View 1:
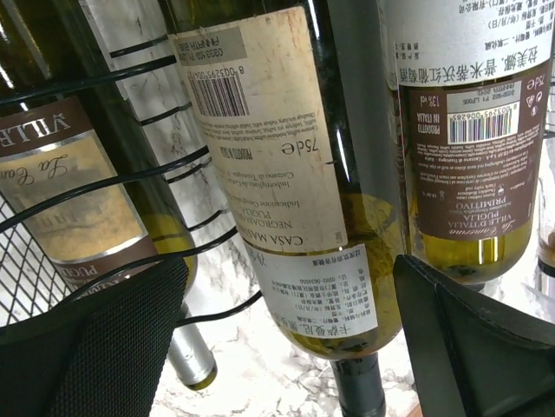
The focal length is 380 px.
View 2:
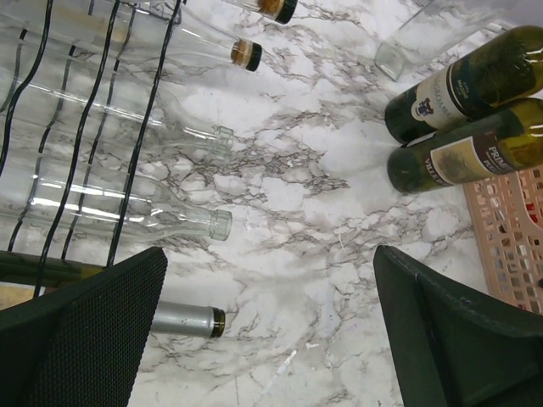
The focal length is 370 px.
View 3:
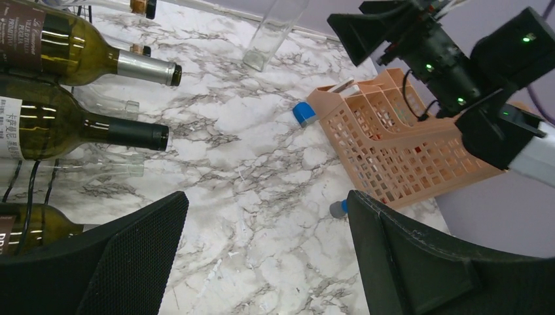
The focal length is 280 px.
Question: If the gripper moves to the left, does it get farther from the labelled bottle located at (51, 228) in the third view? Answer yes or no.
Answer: no

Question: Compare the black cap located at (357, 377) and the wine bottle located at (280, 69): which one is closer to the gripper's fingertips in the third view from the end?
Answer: the wine bottle

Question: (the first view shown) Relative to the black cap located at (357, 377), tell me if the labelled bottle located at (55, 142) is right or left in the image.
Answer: left

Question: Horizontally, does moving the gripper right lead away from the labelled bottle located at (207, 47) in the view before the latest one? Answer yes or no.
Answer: yes

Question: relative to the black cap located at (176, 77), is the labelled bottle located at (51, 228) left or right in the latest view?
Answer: left

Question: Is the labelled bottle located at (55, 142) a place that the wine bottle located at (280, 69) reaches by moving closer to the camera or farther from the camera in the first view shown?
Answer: farther

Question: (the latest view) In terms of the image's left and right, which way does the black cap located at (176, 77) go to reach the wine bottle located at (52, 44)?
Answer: left

